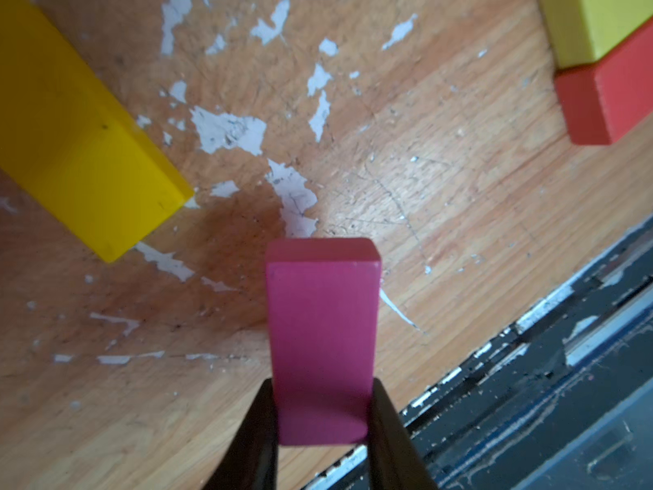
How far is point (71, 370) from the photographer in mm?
100

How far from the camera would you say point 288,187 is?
9.7 cm

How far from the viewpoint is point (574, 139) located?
0.377 ft

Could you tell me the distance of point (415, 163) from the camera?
10.4 cm

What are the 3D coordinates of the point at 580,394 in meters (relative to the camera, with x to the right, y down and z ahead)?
(0.157, 0.086, 0.175)

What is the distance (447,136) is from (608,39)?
0.057 metres

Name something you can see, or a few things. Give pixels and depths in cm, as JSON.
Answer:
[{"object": "magenta block", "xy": [322, 339], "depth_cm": 7.4}]

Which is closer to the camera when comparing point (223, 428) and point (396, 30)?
point (396, 30)

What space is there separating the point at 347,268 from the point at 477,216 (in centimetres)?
7.9

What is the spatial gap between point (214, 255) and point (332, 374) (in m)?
0.055

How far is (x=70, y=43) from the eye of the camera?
2.82 inches

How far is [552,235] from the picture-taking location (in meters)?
0.130

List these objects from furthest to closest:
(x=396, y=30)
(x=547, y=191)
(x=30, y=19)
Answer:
(x=547, y=191)
(x=396, y=30)
(x=30, y=19)

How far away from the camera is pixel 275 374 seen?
0.078m

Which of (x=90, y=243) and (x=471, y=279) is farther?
(x=471, y=279)

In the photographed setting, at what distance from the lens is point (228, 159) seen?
0.089 meters

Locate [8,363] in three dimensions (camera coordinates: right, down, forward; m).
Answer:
(-0.110, 0.038, 0.094)

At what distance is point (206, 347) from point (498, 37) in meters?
0.153
